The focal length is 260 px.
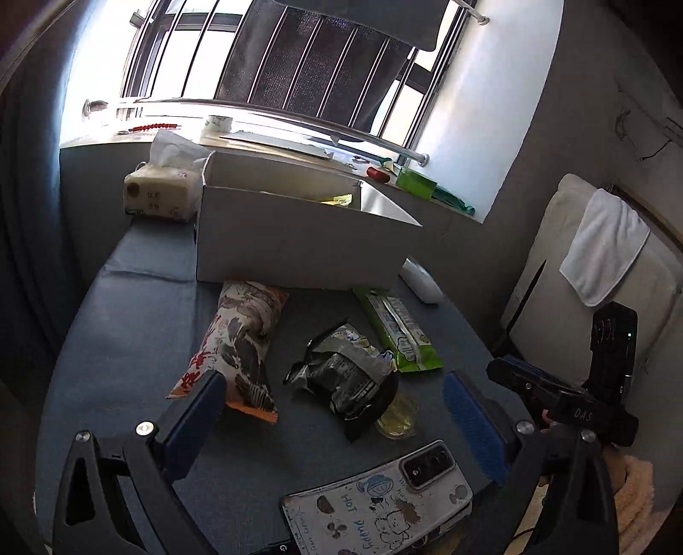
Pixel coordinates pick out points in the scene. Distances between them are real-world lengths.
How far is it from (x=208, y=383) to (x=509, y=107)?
1.011m

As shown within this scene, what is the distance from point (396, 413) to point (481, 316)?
100.5 centimetres

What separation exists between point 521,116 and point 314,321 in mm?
875

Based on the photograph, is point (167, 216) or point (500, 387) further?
point (167, 216)

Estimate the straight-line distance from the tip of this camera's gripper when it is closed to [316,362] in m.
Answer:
0.095

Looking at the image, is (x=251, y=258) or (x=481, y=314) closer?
(x=251, y=258)

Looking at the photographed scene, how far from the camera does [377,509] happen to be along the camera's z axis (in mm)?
143

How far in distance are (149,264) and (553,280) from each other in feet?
2.987

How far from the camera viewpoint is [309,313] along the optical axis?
30.9 cm

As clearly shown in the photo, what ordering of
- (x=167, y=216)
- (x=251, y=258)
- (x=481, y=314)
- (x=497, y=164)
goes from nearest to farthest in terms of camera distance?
(x=251, y=258)
(x=167, y=216)
(x=497, y=164)
(x=481, y=314)

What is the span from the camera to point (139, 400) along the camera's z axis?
153mm

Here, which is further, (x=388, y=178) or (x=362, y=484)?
(x=388, y=178)

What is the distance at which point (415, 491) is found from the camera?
0.161 metres

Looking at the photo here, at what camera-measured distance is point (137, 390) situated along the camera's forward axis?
15.8 centimetres

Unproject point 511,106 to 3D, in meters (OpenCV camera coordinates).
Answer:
(0.574, -0.622, 0.542)

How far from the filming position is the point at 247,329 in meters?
0.197

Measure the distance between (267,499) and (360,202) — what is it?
1.556ft

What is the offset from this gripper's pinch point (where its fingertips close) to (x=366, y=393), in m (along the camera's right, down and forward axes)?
(0.024, 0.043, 0.069)

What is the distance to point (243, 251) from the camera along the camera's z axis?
279mm

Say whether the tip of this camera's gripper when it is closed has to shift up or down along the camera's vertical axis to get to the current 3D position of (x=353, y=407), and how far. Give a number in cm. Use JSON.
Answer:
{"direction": "down", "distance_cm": 5.5}

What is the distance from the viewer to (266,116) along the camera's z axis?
721mm

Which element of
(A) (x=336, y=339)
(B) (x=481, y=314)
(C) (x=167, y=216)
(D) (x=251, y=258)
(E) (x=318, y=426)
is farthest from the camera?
(B) (x=481, y=314)

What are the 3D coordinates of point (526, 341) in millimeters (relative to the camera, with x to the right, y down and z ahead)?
(659, 157, 724)

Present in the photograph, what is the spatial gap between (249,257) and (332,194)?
9.98 inches

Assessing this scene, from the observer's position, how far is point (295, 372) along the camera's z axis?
0.731 ft

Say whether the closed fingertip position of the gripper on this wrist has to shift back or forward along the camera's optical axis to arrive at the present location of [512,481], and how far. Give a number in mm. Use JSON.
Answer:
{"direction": "back", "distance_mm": 88}

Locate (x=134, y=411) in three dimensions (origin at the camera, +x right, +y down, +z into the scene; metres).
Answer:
(-0.157, 0.090, 0.144)
